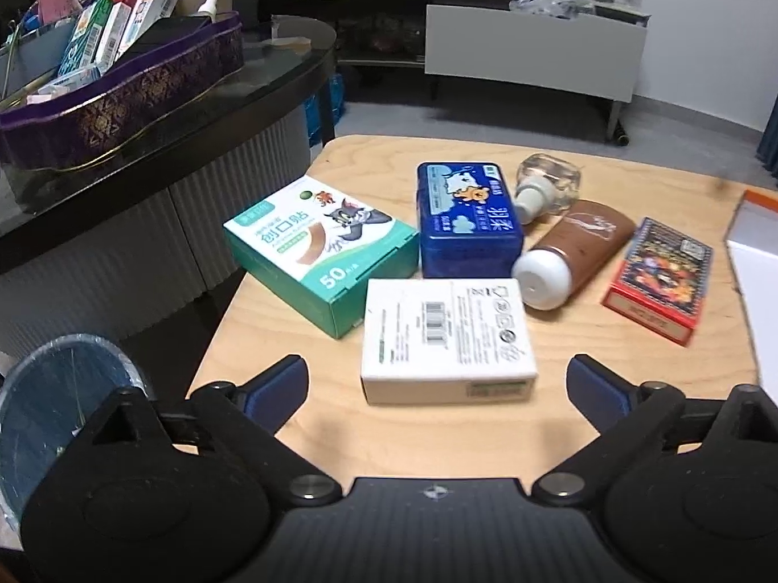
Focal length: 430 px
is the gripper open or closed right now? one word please open
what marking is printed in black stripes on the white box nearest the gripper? it has a barcode printed on it.
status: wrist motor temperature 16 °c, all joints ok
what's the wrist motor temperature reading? 16 °c
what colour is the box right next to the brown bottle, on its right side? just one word red
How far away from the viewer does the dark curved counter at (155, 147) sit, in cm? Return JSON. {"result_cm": 25.2}
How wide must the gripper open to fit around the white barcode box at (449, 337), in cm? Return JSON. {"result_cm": 7.4}
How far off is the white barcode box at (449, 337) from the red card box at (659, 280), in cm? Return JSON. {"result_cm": 13.4}
